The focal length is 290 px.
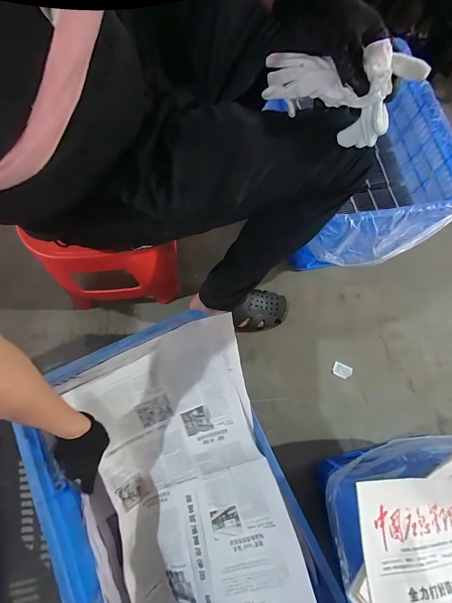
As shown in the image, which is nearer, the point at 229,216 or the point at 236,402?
the point at 229,216

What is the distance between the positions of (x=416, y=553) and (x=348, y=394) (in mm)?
347

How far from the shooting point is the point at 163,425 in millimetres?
642

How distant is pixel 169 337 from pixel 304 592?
1.590ft

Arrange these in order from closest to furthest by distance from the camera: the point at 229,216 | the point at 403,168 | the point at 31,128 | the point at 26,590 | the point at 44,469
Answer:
the point at 31,128 < the point at 229,216 < the point at 44,469 < the point at 26,590 < the point at 403,168

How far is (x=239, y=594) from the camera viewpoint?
19.94 inches

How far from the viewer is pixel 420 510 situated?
1.455 feet

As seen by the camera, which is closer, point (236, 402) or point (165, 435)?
point (236, 402)

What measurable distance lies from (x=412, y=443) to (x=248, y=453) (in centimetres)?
30.9

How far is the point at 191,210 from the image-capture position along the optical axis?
0.43m

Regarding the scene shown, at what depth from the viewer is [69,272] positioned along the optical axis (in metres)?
0.60

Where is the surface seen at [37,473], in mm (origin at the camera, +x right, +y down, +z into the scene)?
(-332, 304, 520)

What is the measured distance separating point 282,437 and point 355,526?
0.667 feet

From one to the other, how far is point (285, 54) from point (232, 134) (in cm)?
11.6

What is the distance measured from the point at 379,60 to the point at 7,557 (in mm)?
1078

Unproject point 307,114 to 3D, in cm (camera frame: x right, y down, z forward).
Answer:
(10.9, -24.9, 39.4)

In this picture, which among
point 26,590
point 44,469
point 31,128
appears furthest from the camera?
point 26,590

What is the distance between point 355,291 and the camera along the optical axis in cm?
81.4

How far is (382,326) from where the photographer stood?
2.544 feet

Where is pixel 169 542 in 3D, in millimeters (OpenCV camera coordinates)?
(-114, 487, 596)

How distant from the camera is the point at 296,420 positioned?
0.69 metres

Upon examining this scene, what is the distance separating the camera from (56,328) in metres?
0.78

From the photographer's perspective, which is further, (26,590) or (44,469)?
(26,590)
